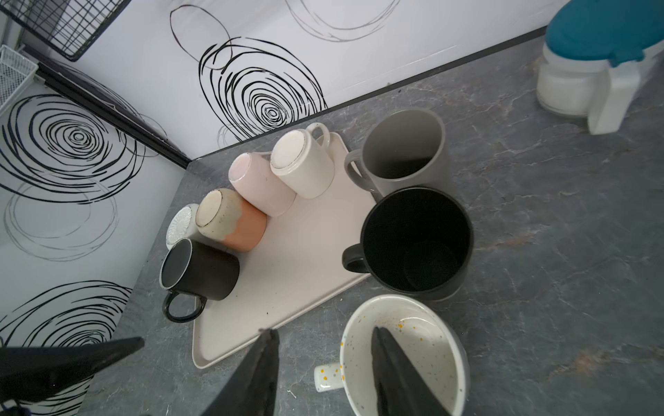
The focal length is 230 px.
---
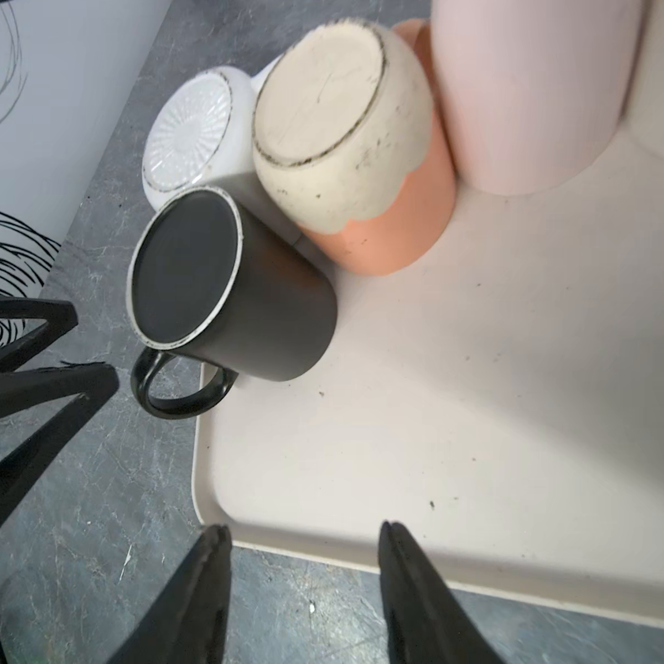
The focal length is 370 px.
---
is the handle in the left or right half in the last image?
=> Left
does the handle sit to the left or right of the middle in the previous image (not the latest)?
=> Left
